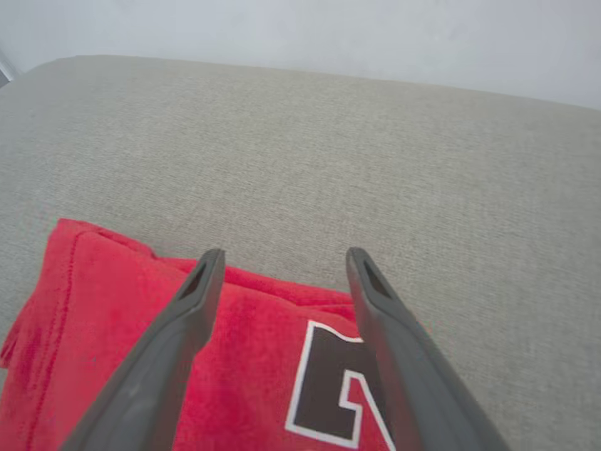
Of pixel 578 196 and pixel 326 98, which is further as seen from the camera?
pixel 326 98

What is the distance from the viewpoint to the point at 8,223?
9.37 inches

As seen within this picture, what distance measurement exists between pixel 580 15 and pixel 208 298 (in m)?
0.516

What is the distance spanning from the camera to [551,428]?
0.142 m

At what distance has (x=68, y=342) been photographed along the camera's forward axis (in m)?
0.150

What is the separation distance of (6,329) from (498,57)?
1.932ft

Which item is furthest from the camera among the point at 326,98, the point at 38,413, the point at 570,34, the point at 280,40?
the point at 280,40

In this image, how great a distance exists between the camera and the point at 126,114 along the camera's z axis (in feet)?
1.011

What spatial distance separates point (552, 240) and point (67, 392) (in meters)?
0.285

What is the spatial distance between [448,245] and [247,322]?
0.134 metres

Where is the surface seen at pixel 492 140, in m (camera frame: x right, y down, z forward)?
(0.160, -0.071, 0.257)

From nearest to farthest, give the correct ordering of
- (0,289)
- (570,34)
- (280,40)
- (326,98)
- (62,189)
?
(0,289), (62,189), (326,98), (570,34), (280,40)

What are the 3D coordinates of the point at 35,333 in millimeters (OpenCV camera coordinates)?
(-136, 56, 152)

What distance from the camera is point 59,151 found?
0.283 m

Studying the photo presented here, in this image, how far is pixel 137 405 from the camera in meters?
0.056

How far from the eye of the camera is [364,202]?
22.0cm

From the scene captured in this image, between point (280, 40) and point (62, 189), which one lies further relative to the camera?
point (280, 40)

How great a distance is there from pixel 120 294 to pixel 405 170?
205mm

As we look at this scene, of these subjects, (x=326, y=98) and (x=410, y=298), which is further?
(x=326, y=98)

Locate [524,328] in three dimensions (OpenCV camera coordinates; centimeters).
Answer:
(12.1, 5.6, 16.6)

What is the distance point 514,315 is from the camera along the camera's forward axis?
0.170 m

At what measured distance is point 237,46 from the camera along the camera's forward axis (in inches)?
20.30

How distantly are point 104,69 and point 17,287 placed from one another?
31.4cm
